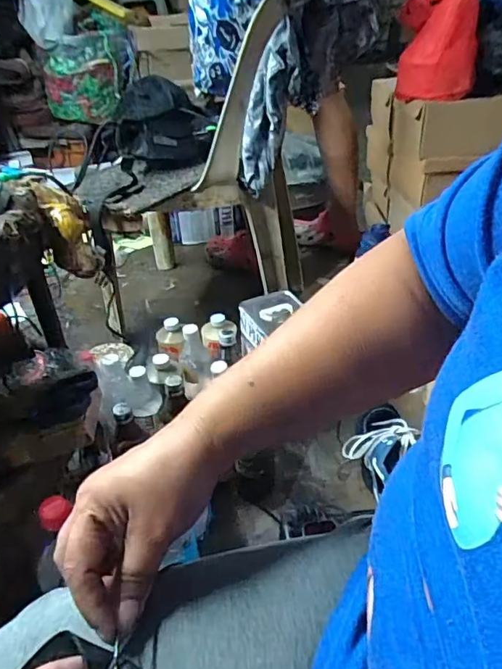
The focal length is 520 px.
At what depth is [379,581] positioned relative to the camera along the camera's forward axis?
0.22 meters

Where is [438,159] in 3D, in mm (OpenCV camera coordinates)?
(368, -346, 1035)

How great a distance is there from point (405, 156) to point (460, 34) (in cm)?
22.4

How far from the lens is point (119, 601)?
287 millimetres

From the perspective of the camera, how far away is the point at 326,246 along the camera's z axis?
64.06 inches

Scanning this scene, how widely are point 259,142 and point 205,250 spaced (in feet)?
1.94

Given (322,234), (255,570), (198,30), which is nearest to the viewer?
(255,570)

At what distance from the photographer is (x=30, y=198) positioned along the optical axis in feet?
1.82

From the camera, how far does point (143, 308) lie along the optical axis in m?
1.37

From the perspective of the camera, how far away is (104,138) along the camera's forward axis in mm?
1039

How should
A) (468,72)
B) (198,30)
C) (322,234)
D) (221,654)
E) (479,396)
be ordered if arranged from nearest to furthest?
(479,396)
(221,654)
(468,72)
(198,30)
(322,234)

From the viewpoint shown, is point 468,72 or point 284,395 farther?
point 468,72

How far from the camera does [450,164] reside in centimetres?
104.7

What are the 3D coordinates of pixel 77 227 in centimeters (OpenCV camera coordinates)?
(-19.3, -11.9, 56.8)

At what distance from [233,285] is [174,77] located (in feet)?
2.52

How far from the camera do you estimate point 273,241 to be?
1.19 m

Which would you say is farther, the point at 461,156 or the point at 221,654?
the point at 461,156

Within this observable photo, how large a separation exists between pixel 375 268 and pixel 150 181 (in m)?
0.75

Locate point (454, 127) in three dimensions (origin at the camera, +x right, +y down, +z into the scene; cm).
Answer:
(39.0, -39.8, 101.2)

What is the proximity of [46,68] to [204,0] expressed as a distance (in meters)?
0.69

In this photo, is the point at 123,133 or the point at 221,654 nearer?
the point at 221,654

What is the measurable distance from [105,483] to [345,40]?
0.94 m

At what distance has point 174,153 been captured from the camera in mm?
1012
